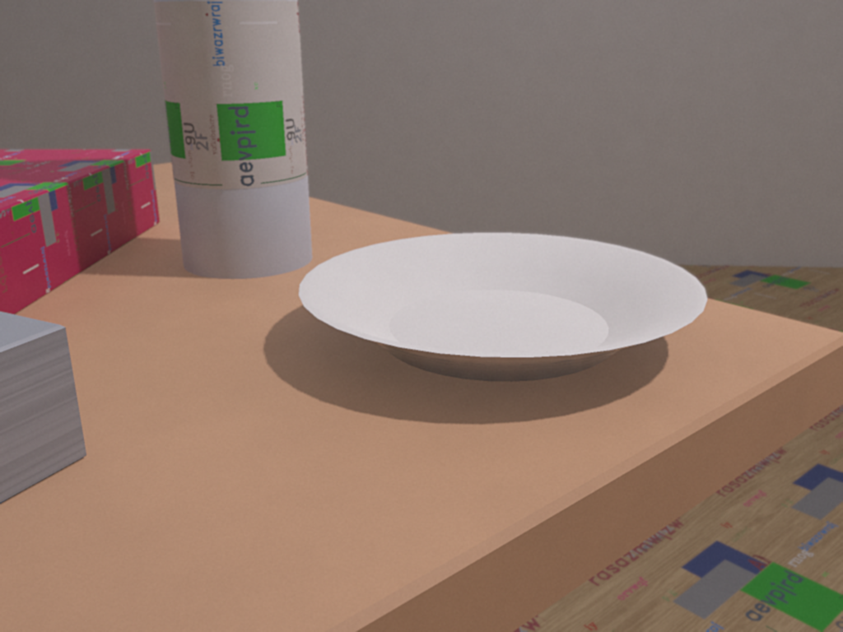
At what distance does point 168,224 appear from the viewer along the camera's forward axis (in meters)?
0.469

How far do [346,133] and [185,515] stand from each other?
9.565ft

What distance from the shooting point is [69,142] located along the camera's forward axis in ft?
10.259

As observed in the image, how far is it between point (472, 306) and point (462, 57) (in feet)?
8.926

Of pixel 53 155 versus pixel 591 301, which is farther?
pixel 53 155

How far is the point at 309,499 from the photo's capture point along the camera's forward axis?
199 mm

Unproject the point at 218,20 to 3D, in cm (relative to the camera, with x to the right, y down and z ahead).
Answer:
(-8.1, -11.8, 33.2)

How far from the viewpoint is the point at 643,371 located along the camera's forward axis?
0.268 m

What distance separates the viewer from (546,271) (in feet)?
1.113

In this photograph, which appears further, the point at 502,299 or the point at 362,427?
the point at 502,299

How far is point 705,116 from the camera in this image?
9.425 feet

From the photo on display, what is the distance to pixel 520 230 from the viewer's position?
3.071 meters

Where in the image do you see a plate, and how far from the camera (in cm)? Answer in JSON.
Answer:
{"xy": [502, 302], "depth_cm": 32.2}

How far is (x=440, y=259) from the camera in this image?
34.6 centimetres

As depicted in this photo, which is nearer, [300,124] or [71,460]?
[71,460]

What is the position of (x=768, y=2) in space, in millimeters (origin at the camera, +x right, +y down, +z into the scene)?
(1136, -1026, 2734)

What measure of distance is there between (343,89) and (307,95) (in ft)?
0.440

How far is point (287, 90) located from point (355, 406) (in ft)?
0.552
